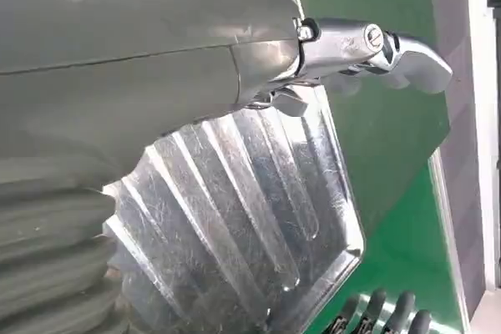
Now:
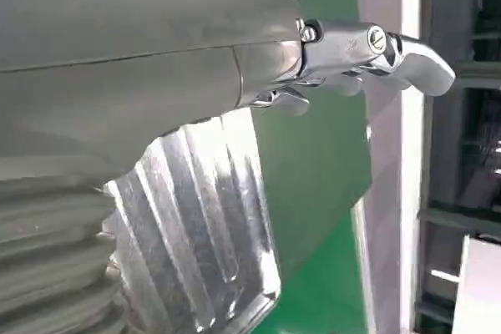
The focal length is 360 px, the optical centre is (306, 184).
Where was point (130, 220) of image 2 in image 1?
[204, 180]
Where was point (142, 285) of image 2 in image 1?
[225, 246]
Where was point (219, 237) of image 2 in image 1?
[296, 193]
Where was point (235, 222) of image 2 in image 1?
[310, 176]
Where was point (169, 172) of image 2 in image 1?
[237, 128]
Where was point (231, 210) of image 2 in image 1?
[305, 163]
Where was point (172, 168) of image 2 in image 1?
[239, 120]
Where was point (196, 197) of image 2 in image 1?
[268, 151]
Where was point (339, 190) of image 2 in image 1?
[415, 139]
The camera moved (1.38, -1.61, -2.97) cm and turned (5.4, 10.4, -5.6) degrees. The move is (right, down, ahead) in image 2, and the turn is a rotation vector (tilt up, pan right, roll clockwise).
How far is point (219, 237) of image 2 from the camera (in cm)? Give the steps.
Match in image 1: (296, 193)
Lens distortion: small
Without the rotation = (296, 193) rotated by (-5.4, -10.4, 5.6) degrees = (227, 223)
Disparity in y = 223 - 237 = -14 px
Pixels from centre = 223 - 184 = 39 px
Depth = (focal length * move down - pixels from centre * move ahead) / disparity = (360 * (-1.61) - 39 * (-2.97)) / (-14) = (-579.6 - (-115.83)) / (-14) = -463.77 / (-14) = 33.1 cm
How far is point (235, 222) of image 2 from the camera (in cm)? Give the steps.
Match in image 1: (310, 176)
Lens distortion: small
Without the rotation = (310, 176) rotated by (-5.4, -10.4, 5.6) degrees = (243, 207)
Disparity in y = 207 - 222 = -15 px
Pixels from centre = 207 - 184 = 23 px
Depth = (focal length * move down - pixels from centre * move ahead) / disparity = (360 * (-1.61) - 23 * (-2.97)) / (-15) = (-579.6 - (-68.31)) / (-15) = -511.29 / (-15) = 34.1 cm
